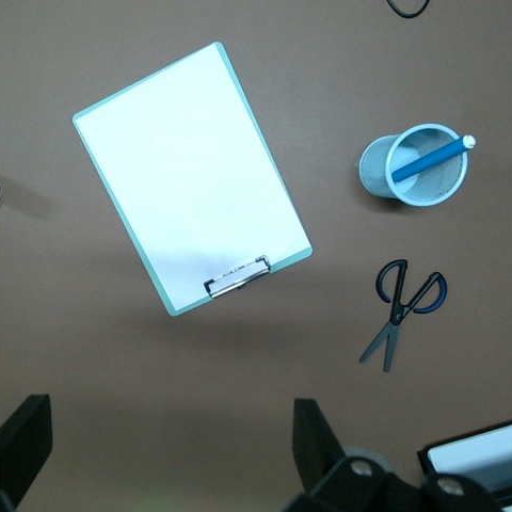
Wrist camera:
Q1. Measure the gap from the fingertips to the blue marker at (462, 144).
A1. 43.2 cm

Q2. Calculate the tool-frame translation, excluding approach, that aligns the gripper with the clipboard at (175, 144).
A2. left 2.3 cm; up 16.6 cm

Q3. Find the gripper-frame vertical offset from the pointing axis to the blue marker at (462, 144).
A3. up 14.8 cm

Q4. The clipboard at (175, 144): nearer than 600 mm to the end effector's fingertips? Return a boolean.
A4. true

